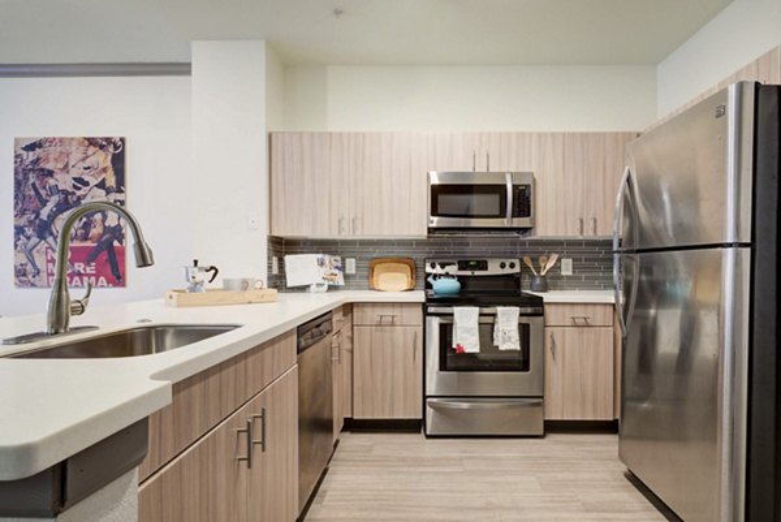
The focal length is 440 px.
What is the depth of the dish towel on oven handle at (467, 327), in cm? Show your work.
Edge pixels: (465, 306), (465, 353)
Actual size ≈ 28.5 cm
Apparent size = 353 - 306 = 47 px
Depth = focal length × actual size / apparent size = 440 × 28.5 / 47 = 266.8 cm
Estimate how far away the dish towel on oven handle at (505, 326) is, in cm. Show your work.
Edge pixels: (506, 306), (506, 350)
Actual size ≈ 27.2 cm
Apparent size = 350 - 306 = 44 px
Depth = focal length × actual size / apparent size = 440 × 27.2 / 44 = 272.0 cm
